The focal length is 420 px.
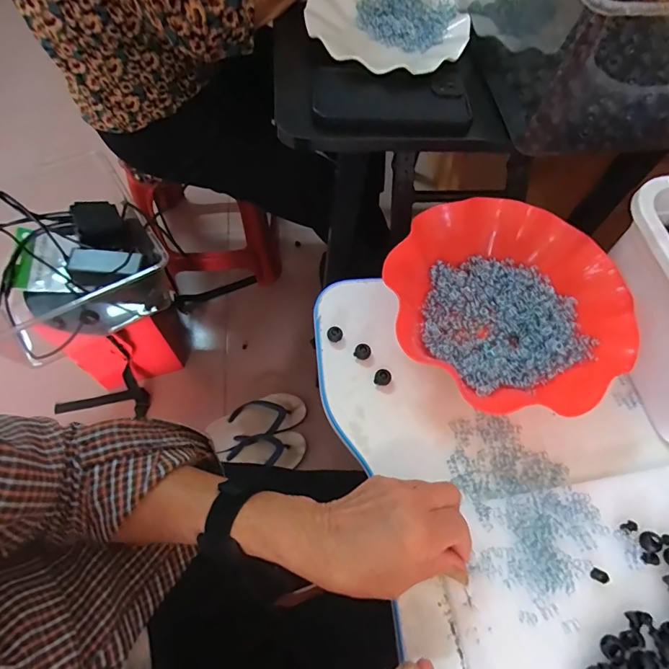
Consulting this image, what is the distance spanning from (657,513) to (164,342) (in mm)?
978

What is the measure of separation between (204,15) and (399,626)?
23.70 inches

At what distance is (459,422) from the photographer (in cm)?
39.6

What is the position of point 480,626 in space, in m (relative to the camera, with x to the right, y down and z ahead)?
(0.110, 0.220, 0.318)

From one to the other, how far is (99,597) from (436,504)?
0.278 metres

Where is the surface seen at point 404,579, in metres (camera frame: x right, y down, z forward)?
(0.047, 0.164, 0.283)

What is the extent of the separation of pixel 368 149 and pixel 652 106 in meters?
0.261

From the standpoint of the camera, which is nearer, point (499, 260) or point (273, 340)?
point (499, 260)

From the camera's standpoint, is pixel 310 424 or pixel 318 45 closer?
pixel 318 45

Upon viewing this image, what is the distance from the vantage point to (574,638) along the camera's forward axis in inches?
12.33

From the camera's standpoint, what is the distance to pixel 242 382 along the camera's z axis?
3.540ft

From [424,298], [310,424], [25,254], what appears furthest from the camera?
[310,424]

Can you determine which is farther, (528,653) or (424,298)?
(424,298)

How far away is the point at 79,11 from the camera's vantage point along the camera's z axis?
57.5 centimetres

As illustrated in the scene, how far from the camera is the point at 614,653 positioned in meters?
0.307

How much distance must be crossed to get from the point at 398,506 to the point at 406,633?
11.3cm

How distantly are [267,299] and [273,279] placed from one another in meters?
0.059

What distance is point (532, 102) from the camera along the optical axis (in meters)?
0.400

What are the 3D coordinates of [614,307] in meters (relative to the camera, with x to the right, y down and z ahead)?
(0.265, -0.026, 0.399)

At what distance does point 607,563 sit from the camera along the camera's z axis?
0.337 meters

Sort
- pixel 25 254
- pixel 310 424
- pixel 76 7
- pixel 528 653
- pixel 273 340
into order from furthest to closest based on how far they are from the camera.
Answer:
pixel 273 340
pixel 310 424
pixel 25 254
pixel 76 7
pixel 528 653

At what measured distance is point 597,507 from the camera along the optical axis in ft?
1.170

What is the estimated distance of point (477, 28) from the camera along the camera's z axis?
476 mm
